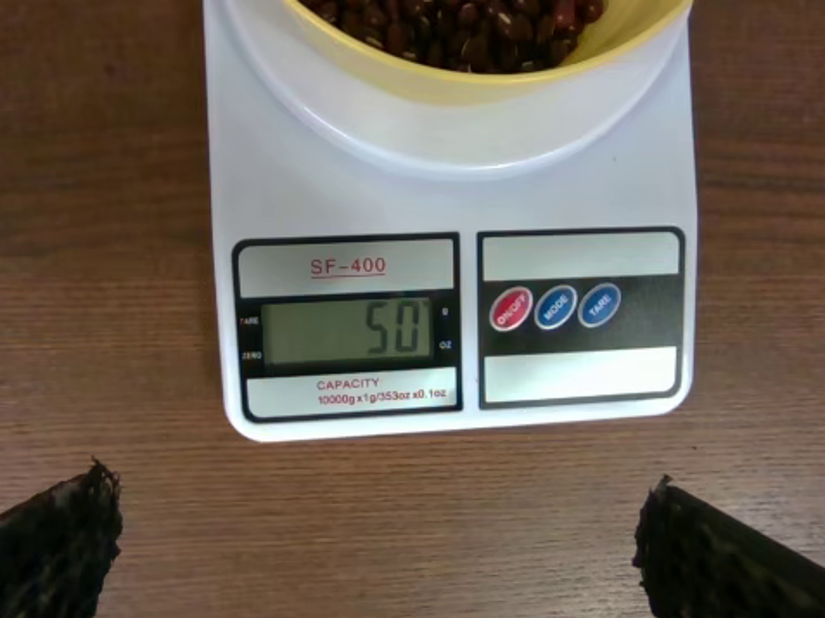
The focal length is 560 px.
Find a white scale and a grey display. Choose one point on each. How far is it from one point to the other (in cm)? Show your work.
White scale: at (454, 244), depth ≈ 17.2 cm
Grey display: at (336, 329), depth ≈ 17.2 cm
Gap across the image ≈ 4.4 cm
Depth gap = 17.2 - 17.2 = 0.0 cm
Total distance = sqrt(gap across the image^2 + depth gap^2) = sqrt(4.4^2 + 0.0^2) = 4.4 cm
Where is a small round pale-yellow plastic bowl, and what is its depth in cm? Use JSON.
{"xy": [396, 70], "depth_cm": 11.1}
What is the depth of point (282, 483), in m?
0.188
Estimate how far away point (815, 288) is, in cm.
20.7
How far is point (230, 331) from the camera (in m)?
0.169
